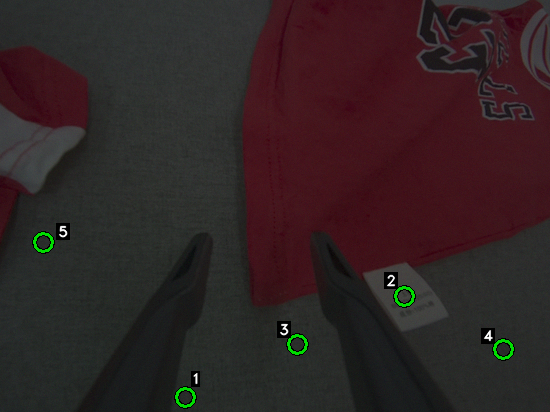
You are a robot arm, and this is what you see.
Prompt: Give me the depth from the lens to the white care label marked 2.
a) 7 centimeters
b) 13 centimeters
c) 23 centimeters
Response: b) 13 centimeters

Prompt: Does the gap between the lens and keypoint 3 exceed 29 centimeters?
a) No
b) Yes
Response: a) No

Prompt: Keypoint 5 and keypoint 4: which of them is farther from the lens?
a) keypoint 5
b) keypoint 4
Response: b) keypoint 4

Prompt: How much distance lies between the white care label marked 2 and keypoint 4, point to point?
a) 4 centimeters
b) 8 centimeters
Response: b) 8 centimeters

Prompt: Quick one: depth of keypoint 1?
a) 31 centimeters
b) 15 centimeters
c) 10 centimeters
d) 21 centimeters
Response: c) 10 centimeters

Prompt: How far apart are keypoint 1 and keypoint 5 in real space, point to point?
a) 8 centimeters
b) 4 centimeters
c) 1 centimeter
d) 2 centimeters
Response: a) 8 centimeters

